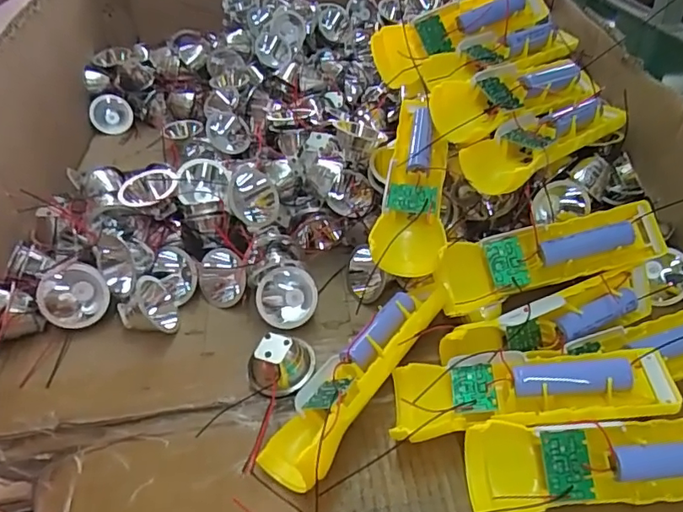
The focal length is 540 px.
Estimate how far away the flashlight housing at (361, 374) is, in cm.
33.7
